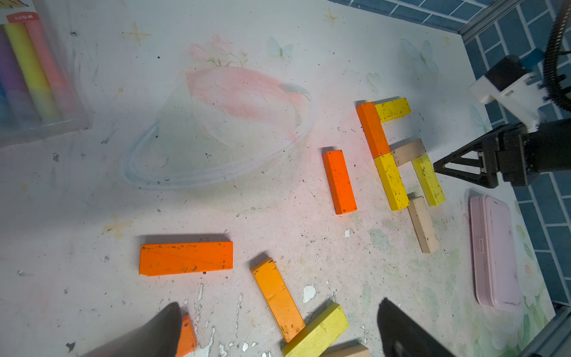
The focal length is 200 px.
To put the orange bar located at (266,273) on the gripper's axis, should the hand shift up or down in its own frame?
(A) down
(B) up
A
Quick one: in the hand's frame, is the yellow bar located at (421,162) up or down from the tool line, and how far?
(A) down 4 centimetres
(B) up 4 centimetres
A
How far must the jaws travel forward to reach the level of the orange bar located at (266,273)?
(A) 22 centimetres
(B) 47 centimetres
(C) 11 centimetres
C
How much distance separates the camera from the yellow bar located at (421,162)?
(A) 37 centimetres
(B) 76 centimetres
A
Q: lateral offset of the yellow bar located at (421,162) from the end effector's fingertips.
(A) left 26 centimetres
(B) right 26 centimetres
B
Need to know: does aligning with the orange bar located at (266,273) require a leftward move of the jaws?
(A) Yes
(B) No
A
